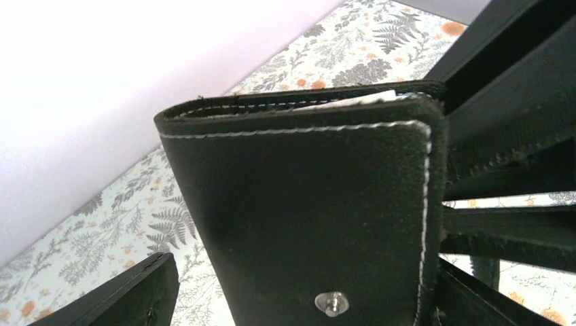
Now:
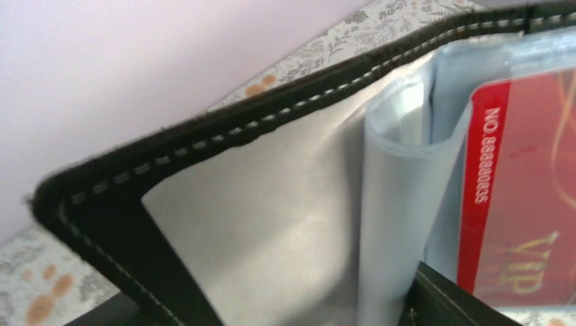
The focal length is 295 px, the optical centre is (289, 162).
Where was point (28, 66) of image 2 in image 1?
out of view
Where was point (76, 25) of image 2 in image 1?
[38, 62]
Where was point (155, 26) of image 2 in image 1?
[118, 56]
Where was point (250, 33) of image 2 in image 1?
[213, 54]
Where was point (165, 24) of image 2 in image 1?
[128, 53]
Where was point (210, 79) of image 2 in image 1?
[178, 101]
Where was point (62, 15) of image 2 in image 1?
[22, 54]
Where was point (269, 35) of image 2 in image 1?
[231, 55]
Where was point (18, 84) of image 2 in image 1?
out of view
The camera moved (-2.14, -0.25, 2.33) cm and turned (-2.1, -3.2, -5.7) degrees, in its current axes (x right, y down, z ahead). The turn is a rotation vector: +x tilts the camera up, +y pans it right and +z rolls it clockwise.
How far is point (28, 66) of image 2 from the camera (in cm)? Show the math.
In image 1: out of view, so can't triangulate
Depth by eye ≈ 36.6 cm
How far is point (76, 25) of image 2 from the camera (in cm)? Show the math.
In image 1: (38, 62)
Lens distortion: small
Without the rotation = (38, 62) rotated by (2.1, 3.2, 5.7) degrees = (73, 31)
Shift in y = 31 − 25 = 6 px, too small to triangulate
Depth by eye ≈ 36.9 cm
